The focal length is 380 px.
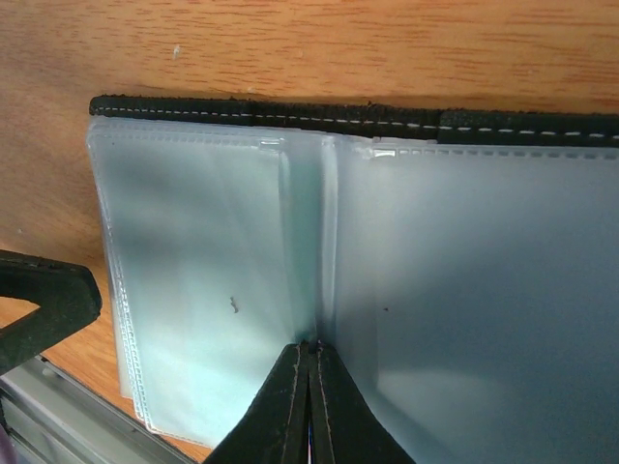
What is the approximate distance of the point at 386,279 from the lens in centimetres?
7.4

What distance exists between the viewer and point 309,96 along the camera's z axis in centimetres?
8.0

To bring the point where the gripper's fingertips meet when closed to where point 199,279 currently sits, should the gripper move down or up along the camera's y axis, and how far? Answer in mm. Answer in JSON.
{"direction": "up", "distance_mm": 21}

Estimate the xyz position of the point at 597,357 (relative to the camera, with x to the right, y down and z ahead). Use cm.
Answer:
(4.8, 2.1, 6.3)

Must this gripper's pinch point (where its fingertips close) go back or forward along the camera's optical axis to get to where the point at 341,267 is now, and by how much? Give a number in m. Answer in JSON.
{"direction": "back", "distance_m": 0.017}

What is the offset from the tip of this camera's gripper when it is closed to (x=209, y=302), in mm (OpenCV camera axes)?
(-26, -15, 3)

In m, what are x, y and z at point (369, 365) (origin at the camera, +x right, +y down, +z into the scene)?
(0.014, 0.029, 0.082)

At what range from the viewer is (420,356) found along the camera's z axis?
0.248 feet

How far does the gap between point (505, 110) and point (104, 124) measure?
0.09 m

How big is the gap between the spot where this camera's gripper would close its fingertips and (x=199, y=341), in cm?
3.1

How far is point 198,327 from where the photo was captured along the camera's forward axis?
10.3cm

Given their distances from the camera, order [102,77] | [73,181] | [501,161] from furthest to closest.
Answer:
[73,181] → [102,77] → [501,161]

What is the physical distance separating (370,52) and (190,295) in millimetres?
73

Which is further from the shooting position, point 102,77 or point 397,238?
point 102,77

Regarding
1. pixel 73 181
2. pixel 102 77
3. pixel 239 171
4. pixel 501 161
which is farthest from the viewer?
pixel 73 181

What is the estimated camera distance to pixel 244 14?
8.2 cm

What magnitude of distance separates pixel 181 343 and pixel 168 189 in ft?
0.14

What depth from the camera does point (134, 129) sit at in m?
0.09

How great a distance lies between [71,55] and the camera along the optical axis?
111mm

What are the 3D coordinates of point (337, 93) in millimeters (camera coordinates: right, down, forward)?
(6, -28, 77)

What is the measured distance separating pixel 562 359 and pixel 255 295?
0.06 metres

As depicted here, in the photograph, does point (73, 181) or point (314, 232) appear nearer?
point (314, 232)

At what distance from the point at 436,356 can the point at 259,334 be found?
0.139ft

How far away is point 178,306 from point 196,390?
0.03 m

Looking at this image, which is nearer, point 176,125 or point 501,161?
point 501,161

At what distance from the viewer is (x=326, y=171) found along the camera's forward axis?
7.4 centimetres

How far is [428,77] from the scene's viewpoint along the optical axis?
0.223 feet
